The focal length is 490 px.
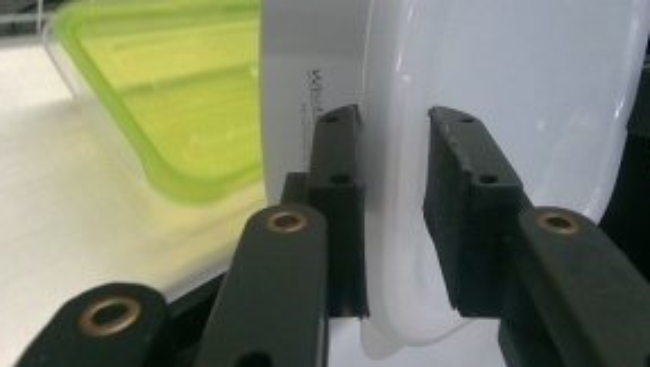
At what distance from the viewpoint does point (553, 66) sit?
15.1 centimetres

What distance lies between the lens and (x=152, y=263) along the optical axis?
0.213 m

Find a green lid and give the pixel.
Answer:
(164, 80)

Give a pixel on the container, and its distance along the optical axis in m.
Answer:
[517, 37], 0.134 m

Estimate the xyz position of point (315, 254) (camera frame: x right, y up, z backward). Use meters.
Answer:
(-0.001, -0.009, -0.066)

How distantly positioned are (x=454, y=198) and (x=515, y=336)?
2.4cm

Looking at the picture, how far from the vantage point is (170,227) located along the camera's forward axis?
0.227 meters

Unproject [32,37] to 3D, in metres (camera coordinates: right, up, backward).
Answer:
(-0.150, 0.076, -0.262)

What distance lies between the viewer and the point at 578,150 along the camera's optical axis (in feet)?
0.559

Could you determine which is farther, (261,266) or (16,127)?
(16,127)

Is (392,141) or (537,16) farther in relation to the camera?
(537,16)

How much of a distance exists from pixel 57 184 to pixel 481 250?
0.197 meters

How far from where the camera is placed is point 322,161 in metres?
0.086

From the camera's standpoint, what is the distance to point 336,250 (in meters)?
0.081

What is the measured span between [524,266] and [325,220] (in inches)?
1.16

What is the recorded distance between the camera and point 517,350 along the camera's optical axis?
7.3 centimetres

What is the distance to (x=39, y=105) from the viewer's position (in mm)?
239

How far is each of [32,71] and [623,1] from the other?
0.260 metres
